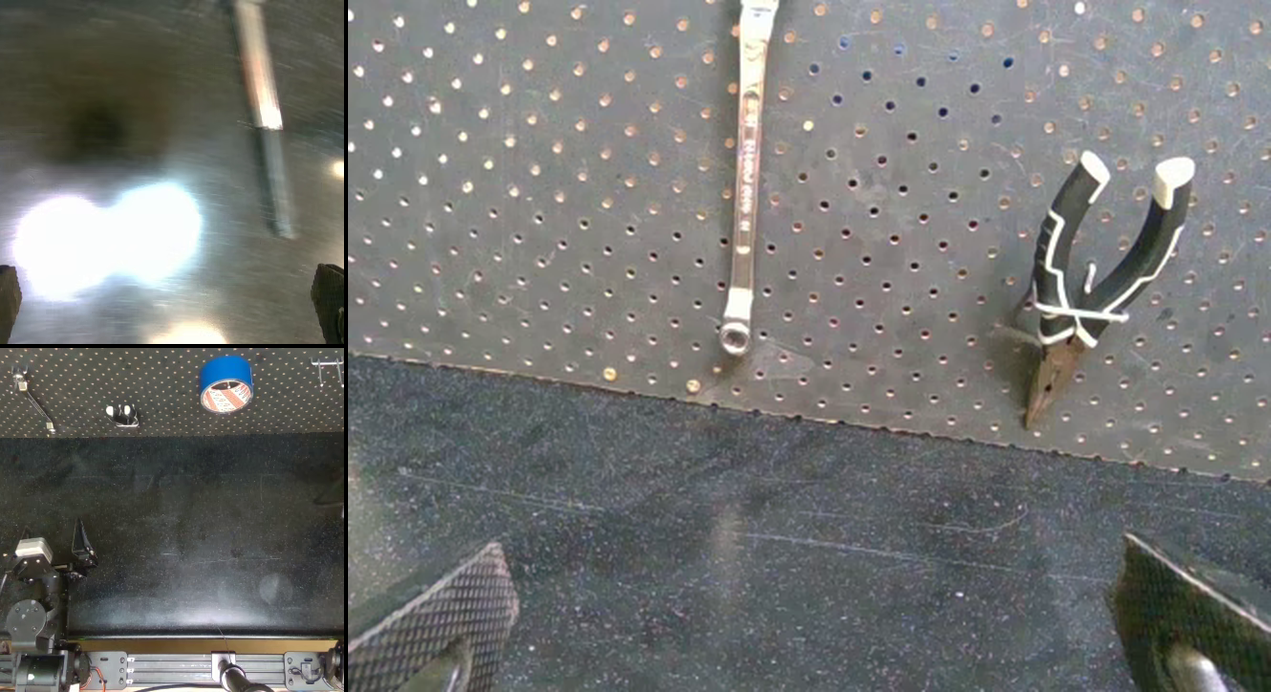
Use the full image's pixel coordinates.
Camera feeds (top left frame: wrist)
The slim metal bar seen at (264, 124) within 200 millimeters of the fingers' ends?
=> yep
